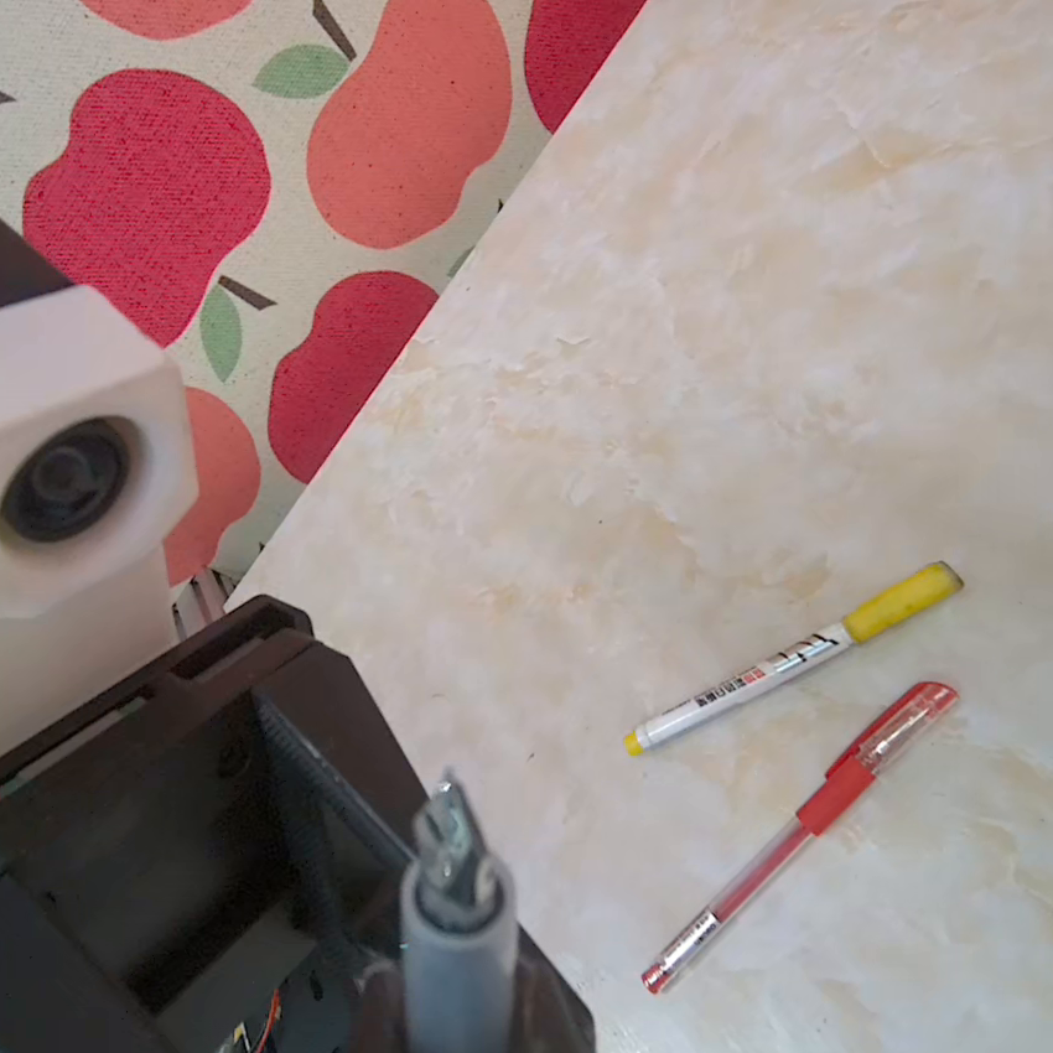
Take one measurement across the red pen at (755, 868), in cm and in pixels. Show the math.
Actual span ≈ 15.1 cm
Edge pixels: (643, 980), (942, 684)
Span in pixels = sqrt((942 - 643)^2 + (980 - 684)^2) = 421 px
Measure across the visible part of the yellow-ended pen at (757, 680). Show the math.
Actual span ≈ 14.0 cm
Edge pixels: (630, 751), (955, 572)
Span in pixels = sqrt((955 - 630)^2 + (751 - 572)^2) = 371 px
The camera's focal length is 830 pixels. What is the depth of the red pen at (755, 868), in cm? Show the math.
Distance from the camera = focal length * actual span / span in pixels = 830 * 15.1 / 421 = 29.8 cm
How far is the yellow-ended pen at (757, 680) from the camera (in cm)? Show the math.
Distance from the camera = focal length * actual span / span in pixels = 830 * 14.0 / 371 = 31.3 cm
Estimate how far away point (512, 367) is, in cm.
53.3
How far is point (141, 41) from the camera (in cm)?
51.9
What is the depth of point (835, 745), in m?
0.313
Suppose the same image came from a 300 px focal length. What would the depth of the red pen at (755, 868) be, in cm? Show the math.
Distance from the camera = focal length * actual span / span in pixels = 300 * 15.1 / 421 = 10.8 cm
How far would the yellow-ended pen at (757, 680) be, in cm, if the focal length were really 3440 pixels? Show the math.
Distance from the camera = focal length * actual span / span in pixels = 3440 * 14.0 / 371 = 129.8 cm
